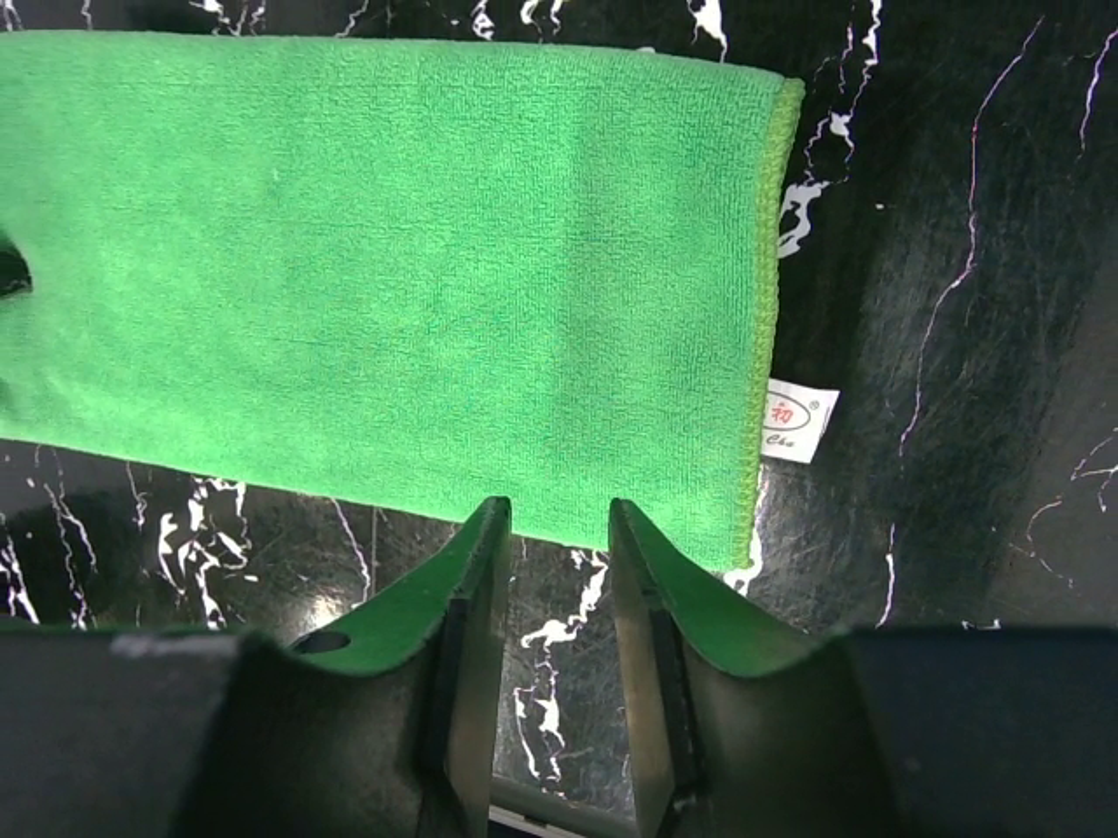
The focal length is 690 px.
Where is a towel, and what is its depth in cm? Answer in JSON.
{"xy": [425, 278], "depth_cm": 20.9}
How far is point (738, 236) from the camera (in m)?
0.18
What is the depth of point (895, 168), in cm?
17.9
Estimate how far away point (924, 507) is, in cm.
20.3
